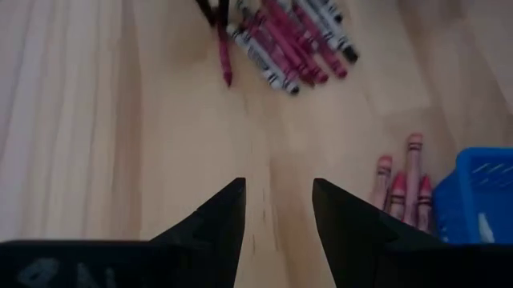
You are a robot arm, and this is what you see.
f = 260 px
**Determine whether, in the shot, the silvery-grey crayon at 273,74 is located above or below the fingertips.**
above

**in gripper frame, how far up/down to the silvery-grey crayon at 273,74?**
37mm up

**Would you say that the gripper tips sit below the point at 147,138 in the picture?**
yes

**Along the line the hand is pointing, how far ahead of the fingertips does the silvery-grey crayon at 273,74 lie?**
134mm

